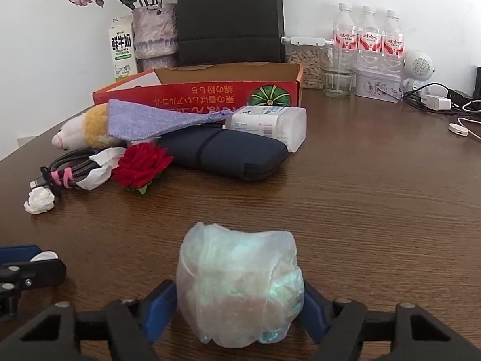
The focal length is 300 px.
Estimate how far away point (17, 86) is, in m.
0.946
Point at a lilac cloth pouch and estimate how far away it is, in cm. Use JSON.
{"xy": [130, 122], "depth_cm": 29.9}
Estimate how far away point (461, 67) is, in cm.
55.2
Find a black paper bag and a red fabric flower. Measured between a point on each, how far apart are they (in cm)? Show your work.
Black paper bag: at (229, 6), depth ~ 56.1 cm
Red fabric flower: at (141, 161), depth ~ 26.8 cm
Difference in the image plane ~ 44.4 cm
Depth difference = 56.1 - 26.8 = 29.3 cm
Total distance = sqrt(difference in the image plane**2 + depth difference**2) = sqrt(44.4**2 + 29.3**2) = 53.2 cm
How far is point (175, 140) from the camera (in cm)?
30.1
